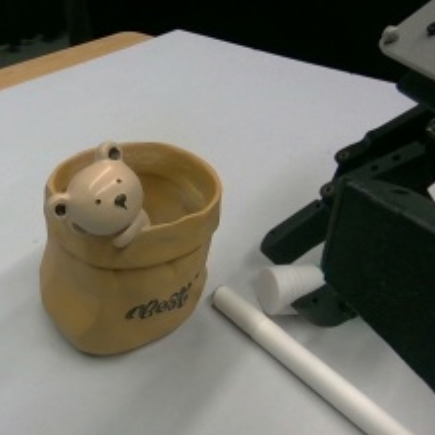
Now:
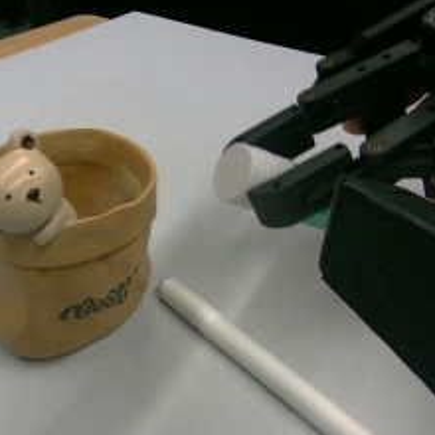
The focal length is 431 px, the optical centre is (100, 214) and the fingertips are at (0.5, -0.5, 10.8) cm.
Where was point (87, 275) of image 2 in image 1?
[155, 278]
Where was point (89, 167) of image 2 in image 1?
[151, 178]
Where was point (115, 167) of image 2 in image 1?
[178, 179]
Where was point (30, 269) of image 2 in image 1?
[105, 270]
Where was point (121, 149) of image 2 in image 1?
[186, 162]
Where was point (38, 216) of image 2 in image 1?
[120, 220]
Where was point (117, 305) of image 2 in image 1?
[177, 308]
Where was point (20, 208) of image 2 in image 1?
[107, 212]
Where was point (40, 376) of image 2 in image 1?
[101, 372]
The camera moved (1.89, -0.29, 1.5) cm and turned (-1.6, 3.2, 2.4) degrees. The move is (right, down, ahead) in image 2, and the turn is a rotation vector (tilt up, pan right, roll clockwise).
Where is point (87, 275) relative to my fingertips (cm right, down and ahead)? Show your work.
Same point in image 1: (155, 278)
Lens distortion: small
Without the rotation = (155, 278) rotated by (1.6, -3.2, -2.4) degrees = (133, 264)
Disparity in x = 133 - 87 = 46 px
Pixels from centre = 133 - 100 = 33 px
Depth = (focal length * move right - pixels from centre * move ahead) / disparity = (431 * 1.89 - 33 * 1.5) / 46 = (814.59 - 49.5) / 46 = 765.09 / 46 = 16.6 cm
Right of the camera = (x - centre x) * depth / focal length = (87 - 100) * 16.6 / 431 = -0.5 cm
Down from the camera = (y - centre y) * depth / focal length = (275 - 214) * 16.6 / 431 = 2.3 cm
From the fingertips = (right, down, depth) - fingertips = (-0.5, 2.3, 16.6) - (0.5, -0.5, 10.8) = (-1.0, 2.8, 5.8) cm
Between the fingers? no
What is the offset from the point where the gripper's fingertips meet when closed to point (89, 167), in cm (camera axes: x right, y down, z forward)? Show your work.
Same point in image 1: (151, 178)
Lens distortion: small
Without the rotation = (151, 178) rotated by (1.6, -3.2, -2.4) degrees = (125, 164)
Disparity in x = 125 - 89 = 36 px
Pixels from centre = 125 - 100 = 25 px
Depth = (focal length * move right - pixels from centre * move ahead) / disparity = (431 * 1.89 - 25 * 1.5) / 36 = (814.59 - 37.5) / 36 = 777.09 / 36 = 21.6 cm
Right of the camera = (x - centre x) * depth / focal length = (89 - 100) * 21.6 / 431 = -0.6 cm
Down from the camera = (y - centre y) * depth / focal length = (167 - 214) * 21.6 / 431 = -2.4 cm
From the fingertips = (right, down, depth) - fingertips = (-0.6, -2.4, 21.6) - (0.5, -0.5, 10.8) = (-1.1, -1.9, 10.8) cm
Between the fingers? no
